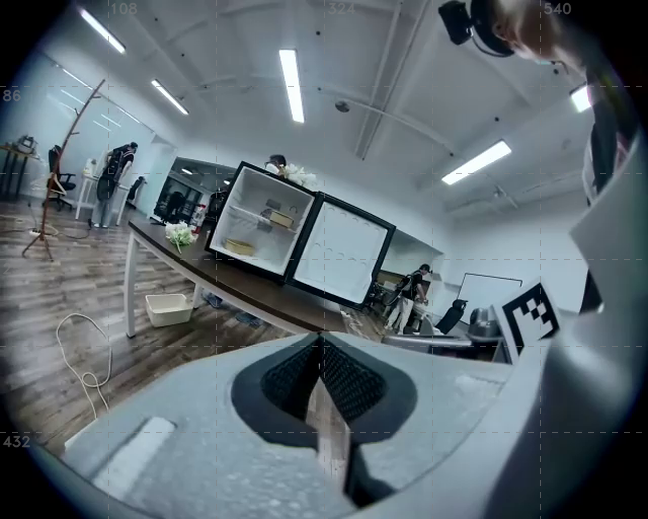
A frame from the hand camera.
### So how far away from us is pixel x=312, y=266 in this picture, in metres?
0.71 metres.

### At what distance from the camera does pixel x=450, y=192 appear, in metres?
2.79 metres.

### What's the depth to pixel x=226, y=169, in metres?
3.29 metres.

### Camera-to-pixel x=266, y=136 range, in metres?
2.95 metres.

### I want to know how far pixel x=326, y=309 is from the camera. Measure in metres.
0.65 metres.

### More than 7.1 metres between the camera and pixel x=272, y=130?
No.

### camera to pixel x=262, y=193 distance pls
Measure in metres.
0.85 metres.

